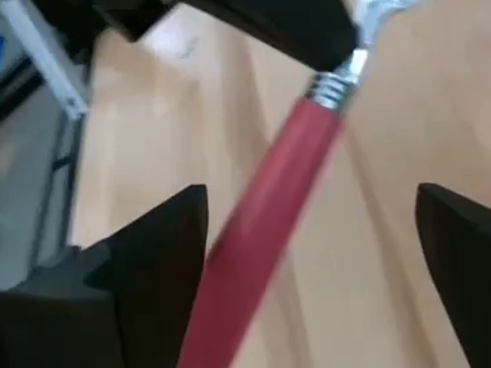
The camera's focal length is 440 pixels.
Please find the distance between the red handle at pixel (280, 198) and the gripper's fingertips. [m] It measures 0.008 m.
